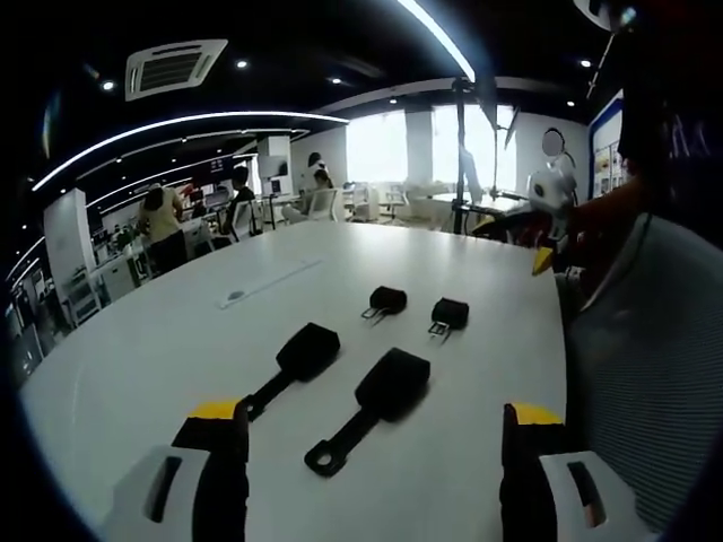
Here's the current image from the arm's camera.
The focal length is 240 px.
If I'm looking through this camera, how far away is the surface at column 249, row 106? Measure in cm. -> 289.4
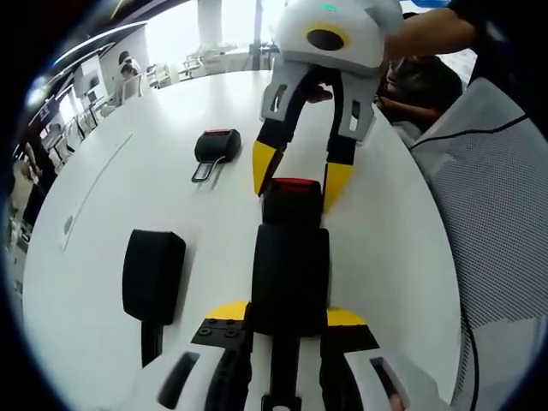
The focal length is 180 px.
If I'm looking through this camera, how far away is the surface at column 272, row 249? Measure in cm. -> 11.4
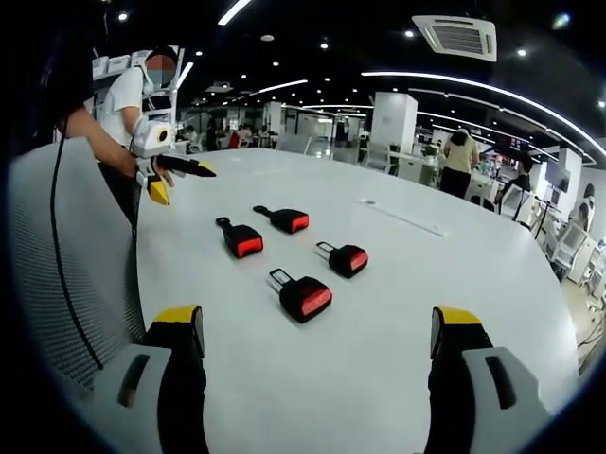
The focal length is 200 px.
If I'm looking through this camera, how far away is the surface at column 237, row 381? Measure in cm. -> 13.4
